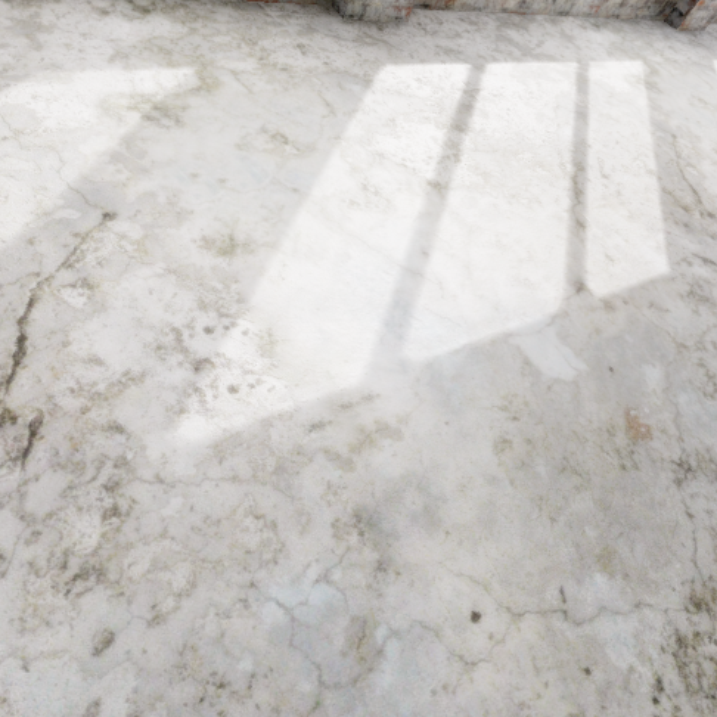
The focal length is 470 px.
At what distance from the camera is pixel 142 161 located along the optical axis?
7.50 feet

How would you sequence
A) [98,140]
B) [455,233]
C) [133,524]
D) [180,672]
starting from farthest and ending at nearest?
[455,233] > [98,140] > [133,524] > [180,672]

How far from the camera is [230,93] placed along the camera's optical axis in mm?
2788

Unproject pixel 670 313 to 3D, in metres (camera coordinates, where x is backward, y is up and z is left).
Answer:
(-2.88, 0.25, -1.80)

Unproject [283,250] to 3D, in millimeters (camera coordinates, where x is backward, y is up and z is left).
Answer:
(-2246, 500, 357)

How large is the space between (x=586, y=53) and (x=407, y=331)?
4.12m

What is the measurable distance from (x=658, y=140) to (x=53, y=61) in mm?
4346

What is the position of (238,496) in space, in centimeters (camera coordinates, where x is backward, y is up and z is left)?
(-156, -48, 41)

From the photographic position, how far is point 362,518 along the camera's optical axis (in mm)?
1648

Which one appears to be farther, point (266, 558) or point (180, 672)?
point (266, 558)

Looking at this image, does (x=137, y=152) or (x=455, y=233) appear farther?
(x=455, y=233)

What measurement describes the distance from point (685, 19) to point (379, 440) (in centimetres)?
674

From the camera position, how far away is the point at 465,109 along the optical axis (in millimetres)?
3482

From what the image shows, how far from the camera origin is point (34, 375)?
1575 mm

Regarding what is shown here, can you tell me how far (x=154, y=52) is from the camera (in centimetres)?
279

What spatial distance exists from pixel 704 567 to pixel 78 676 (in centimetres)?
232

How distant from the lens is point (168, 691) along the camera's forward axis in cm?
121

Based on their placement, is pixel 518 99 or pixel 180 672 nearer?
pixel 180 672

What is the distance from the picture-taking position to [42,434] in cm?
148

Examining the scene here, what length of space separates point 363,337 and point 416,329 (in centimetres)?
28

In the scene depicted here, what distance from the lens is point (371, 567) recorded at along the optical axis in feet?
5.13

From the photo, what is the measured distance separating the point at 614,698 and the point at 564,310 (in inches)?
69.1

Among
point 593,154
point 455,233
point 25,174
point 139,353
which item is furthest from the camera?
point 593,154
